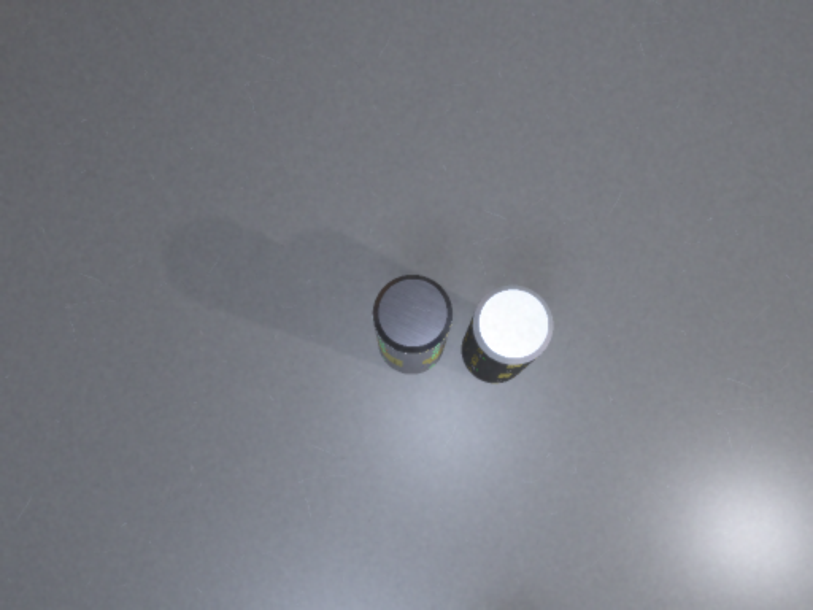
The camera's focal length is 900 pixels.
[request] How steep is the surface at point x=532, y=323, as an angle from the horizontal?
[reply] Approximately 0°
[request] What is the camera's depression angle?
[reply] Approximately 79°
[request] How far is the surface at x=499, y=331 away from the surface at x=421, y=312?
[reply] Approximately 0.05 m
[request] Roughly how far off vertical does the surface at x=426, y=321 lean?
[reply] Approximately 90°
